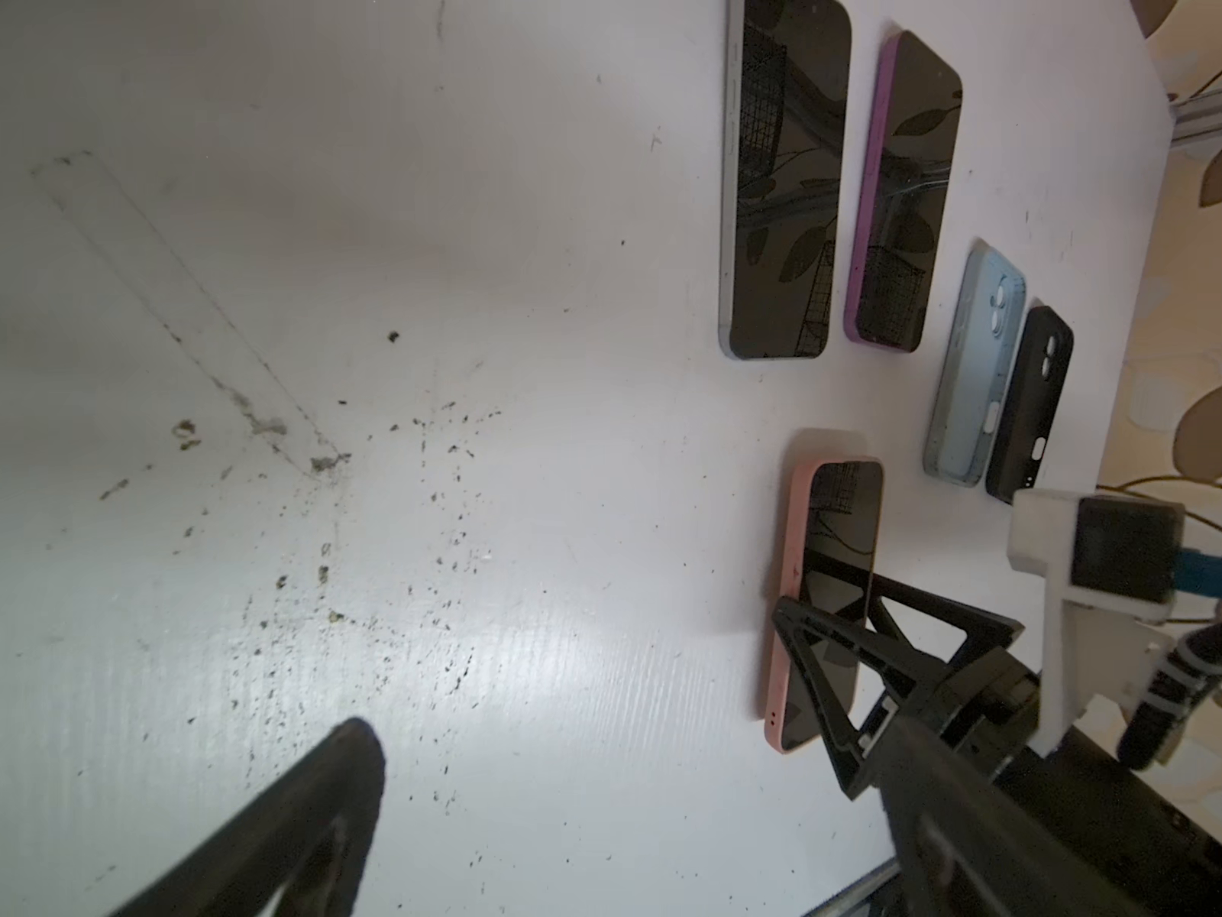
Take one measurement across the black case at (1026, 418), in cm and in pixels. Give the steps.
Physical size ≈ 15.6 cm
Edges: (1005, 501), (1054, 313)
Size in pixels = √((1054 - 1005)² + (501 - 313)²) = 194 px
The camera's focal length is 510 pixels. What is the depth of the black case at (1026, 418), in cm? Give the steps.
Depth = focal length · physical size / size in pixels = 510 · 15.6 / 194 = 41.0 cm
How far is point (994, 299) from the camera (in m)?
0.373
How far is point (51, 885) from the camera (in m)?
0.130
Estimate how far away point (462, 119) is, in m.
0.157
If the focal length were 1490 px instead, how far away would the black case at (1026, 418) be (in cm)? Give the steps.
Depth = focal length · physical size / size in pixels = 1490 · 15.6 / 194 = 119.8 cm
